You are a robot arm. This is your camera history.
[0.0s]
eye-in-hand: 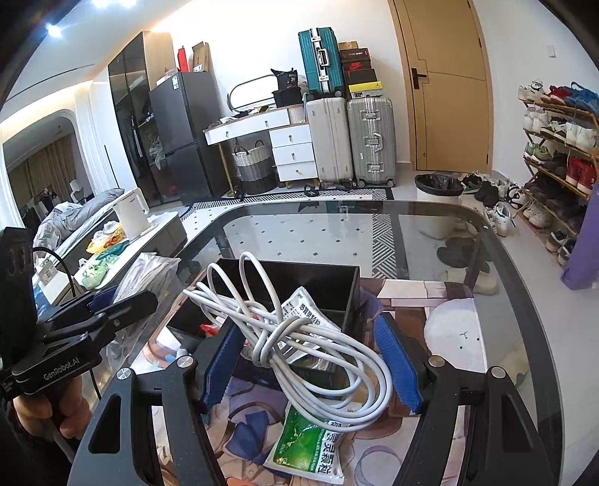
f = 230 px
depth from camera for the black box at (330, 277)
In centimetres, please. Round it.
25

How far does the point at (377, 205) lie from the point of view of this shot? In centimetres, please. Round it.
53

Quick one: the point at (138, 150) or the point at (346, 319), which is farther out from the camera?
point at (138, 150)

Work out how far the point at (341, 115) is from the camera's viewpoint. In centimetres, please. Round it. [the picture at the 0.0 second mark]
148

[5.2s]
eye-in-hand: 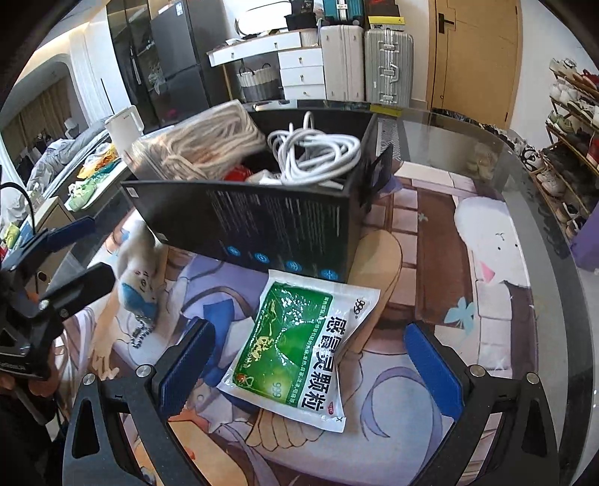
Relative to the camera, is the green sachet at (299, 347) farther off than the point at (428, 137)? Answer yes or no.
No

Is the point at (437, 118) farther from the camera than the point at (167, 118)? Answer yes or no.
No

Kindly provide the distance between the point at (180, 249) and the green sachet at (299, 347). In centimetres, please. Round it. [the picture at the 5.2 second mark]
14

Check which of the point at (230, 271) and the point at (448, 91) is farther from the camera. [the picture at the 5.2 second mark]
point at (448, 91)

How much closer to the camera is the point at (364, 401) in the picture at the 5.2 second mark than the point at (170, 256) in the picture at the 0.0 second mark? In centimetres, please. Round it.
86

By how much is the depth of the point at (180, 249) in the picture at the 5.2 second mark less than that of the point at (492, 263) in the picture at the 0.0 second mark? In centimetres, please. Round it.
12

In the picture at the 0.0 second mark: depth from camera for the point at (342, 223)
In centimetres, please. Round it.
49

